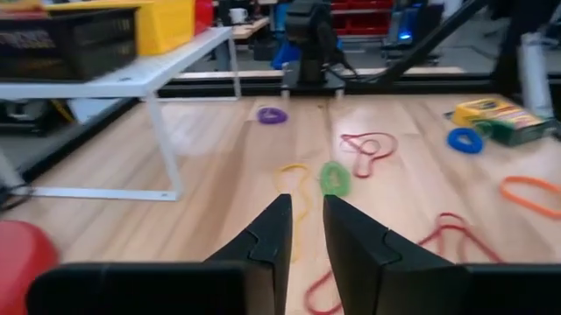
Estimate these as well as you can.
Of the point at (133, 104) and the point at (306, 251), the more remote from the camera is the point at (133, 104).
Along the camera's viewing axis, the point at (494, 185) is 31.9cm out.
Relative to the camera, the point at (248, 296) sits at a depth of 3.9cm.
